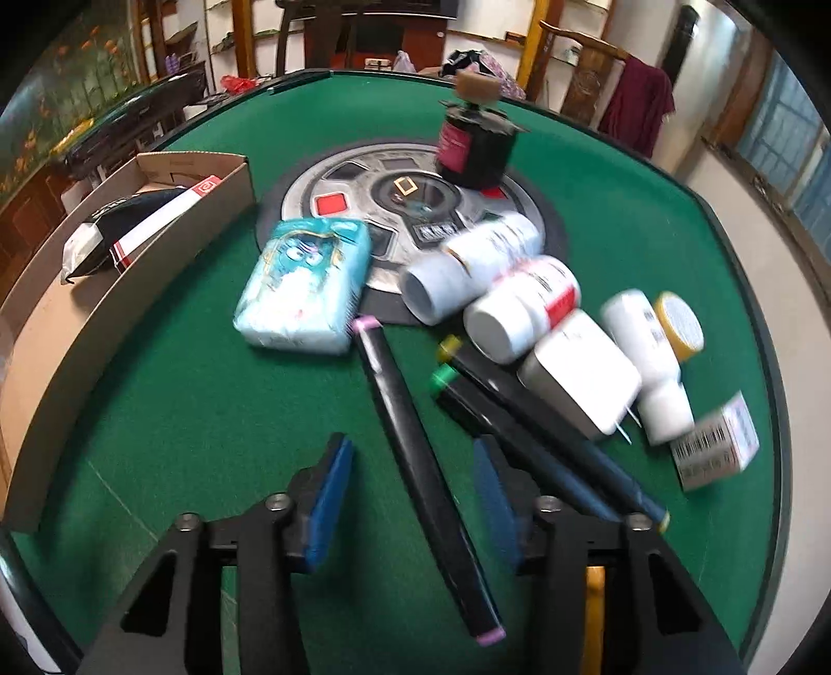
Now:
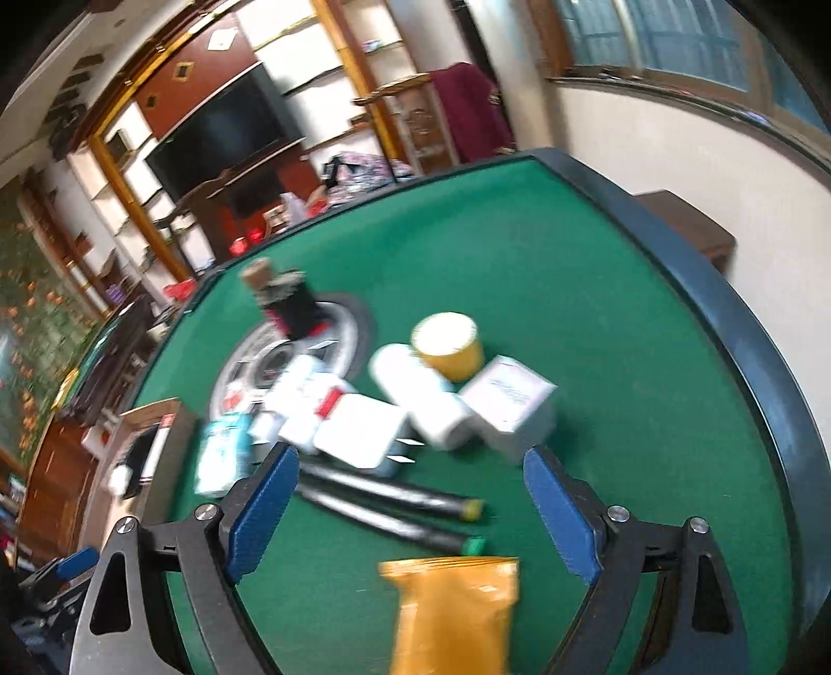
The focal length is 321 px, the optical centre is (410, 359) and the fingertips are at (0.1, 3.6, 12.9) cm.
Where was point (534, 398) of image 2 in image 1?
[753, 447]
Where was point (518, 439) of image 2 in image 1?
[730, 476]
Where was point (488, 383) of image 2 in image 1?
[734, 412]
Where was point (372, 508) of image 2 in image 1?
[584, 477]
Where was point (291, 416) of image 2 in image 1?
[497, 289]
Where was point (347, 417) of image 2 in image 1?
[583, 345]
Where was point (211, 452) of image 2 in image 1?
[293, 267]
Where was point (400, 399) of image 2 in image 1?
[640, 360]
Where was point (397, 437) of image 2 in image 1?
[627, 404]
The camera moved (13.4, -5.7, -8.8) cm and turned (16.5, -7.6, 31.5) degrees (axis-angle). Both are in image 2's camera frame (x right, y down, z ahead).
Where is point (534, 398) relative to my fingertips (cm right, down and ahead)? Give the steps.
In image 1: (753, 447)
Lens distortion: too large to triangulate
Depth by eye ≈ 14.8 cm
Right of the camera ≈ 6.1 cm
Down from the camera ≈ 1.9 cm
Offset = (right, down, depth) − fingertips = (6.1, 1.9, 14.8) − (0.1, 3.6, 12.9) = (6.0, -1.7, 1.9) cm
Would closing now pinch that exact spot? no
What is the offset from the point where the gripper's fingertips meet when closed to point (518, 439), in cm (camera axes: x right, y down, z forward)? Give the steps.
In image 1: (730, 476)
Lens distortion: too large to triangulate
Depth by eye ≈ 15.2 cm
Right of the camera ≈ 5.5 cm
Down from the camera ≈ 4.0 cm
Offset = (right, down, depth) − fingertips = (5.5, 4.0, 15.2) − (0.1, 3.6, 12.9) = (5.4, 0.4, 2.3) cm
Would closing now pinch that exact spot? no
